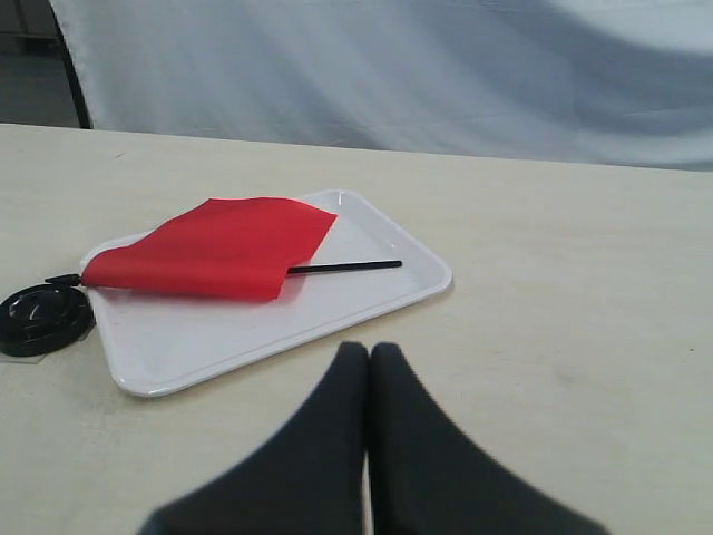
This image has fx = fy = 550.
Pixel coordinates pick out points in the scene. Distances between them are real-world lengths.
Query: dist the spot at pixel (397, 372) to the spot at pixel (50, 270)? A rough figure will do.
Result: 17 inches
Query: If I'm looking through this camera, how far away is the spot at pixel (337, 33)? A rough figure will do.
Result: 45 inches
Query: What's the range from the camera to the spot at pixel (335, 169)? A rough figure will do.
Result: 25 inches
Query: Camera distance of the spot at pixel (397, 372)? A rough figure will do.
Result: 4 inches
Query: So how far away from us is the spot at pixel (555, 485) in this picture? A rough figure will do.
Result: 12 inches
